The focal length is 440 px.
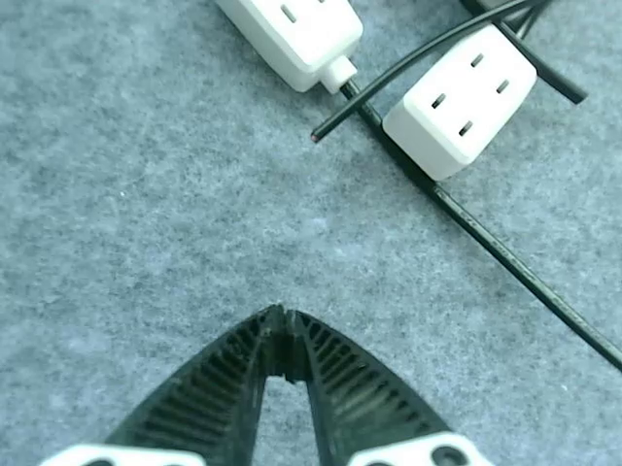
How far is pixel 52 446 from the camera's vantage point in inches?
5.04

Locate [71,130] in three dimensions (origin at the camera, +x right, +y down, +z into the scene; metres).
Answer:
(-0.080, -0.033, 0.140)

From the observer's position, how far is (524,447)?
14.6 cm

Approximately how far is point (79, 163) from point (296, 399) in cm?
10.2

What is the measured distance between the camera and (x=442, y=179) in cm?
14.8

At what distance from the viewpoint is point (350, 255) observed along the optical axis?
14.7 centimetres

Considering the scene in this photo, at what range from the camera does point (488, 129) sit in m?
0.141

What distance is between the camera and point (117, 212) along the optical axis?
0.455 ft

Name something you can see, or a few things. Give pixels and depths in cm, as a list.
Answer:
- white outlet sockets (459, 102): 14.0 cm

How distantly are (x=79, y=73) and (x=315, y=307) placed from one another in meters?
0.108

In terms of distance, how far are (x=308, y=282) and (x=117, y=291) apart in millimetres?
59

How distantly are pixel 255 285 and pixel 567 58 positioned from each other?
0.146 meters

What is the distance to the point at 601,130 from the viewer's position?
166 millimetres

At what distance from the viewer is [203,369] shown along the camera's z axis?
0.095 m

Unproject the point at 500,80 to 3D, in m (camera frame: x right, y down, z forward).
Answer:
(0.058, -0.051, 0.144)
